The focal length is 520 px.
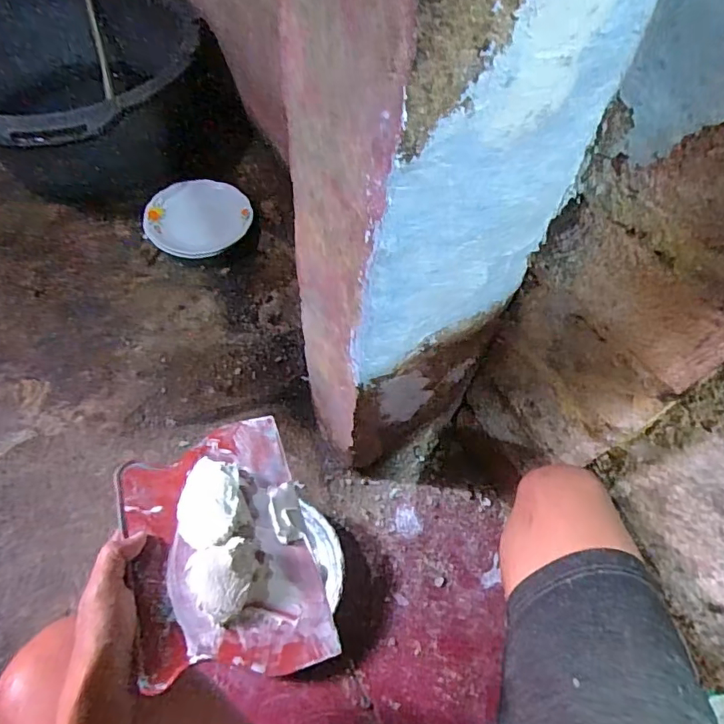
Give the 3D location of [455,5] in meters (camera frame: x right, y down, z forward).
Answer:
(0.040, -0.153, 0.223)

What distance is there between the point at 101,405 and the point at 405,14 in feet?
2.63

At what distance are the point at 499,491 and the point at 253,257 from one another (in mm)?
636

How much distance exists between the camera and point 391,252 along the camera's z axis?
1.175 feet

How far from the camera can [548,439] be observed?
614mm

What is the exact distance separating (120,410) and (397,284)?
638mm

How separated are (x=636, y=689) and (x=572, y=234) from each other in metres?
0.38

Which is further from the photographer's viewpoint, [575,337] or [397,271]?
[575,337]

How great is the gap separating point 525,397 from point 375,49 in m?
0.45

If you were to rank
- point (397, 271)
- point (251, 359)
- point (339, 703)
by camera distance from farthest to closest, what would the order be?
point (251, 359) → point (339, 703) → point (397, 271)

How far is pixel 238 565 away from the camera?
0.40 meters

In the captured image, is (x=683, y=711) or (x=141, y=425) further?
(x=141, y=425)

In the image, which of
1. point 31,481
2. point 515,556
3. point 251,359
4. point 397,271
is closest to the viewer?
point 397,271

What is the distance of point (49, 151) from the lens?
102.2 cm

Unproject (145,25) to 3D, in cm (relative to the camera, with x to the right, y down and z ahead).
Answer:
(-47.7, -73.9, 114.6)

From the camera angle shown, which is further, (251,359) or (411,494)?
(251,359)

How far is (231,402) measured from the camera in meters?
0.88

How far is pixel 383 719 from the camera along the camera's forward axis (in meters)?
0.64

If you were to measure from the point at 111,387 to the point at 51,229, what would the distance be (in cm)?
40.2

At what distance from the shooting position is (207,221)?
107.3 cm

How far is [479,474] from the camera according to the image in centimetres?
80.1

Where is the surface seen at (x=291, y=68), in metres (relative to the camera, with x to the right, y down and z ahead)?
(-0.046, -0.190, 0.338)

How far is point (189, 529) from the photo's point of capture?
425mm
